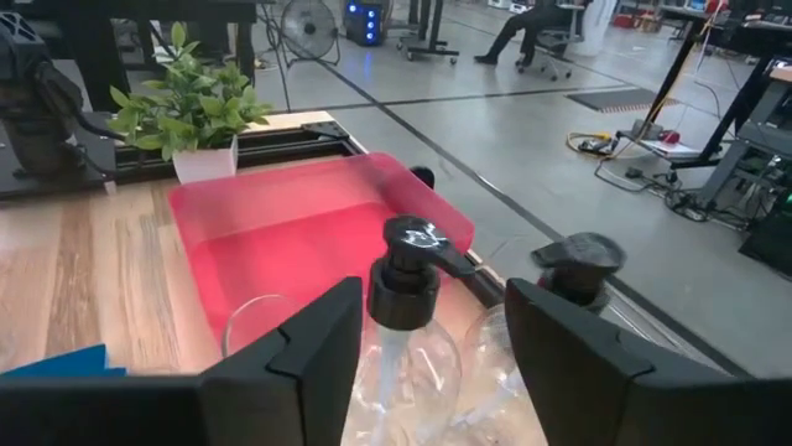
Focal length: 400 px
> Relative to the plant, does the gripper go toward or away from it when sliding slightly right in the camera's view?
away from
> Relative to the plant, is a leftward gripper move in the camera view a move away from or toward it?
toward
